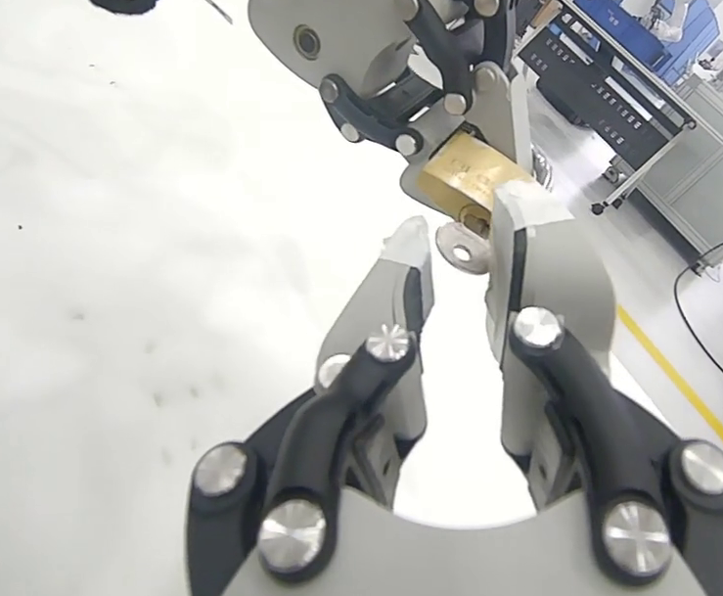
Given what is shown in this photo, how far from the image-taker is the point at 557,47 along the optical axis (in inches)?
94.47

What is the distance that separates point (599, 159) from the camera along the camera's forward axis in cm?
300.9

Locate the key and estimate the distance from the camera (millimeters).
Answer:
(462,242), 135 millimeters

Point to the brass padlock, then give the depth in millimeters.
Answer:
(462, 178), 142 millimeters

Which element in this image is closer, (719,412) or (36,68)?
(36,68)

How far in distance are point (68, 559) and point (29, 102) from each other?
0.295 m

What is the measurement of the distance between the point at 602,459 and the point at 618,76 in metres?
2.791

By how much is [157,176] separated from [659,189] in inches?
115.02

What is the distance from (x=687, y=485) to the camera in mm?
63

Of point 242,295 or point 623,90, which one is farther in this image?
point 623,90

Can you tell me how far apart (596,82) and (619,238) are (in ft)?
2.942

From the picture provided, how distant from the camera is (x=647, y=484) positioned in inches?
2.42

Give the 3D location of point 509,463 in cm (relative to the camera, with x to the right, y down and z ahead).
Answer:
(11.0, 12.1, 34.7)

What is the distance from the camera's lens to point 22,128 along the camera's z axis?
1.094 ft

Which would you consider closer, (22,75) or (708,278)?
(22,75)

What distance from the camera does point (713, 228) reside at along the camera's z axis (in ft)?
7.661

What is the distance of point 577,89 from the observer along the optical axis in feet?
7.795

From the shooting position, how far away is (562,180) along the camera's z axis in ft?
7.979

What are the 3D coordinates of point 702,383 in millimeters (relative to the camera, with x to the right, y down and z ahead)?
(1455, 386, 1818)
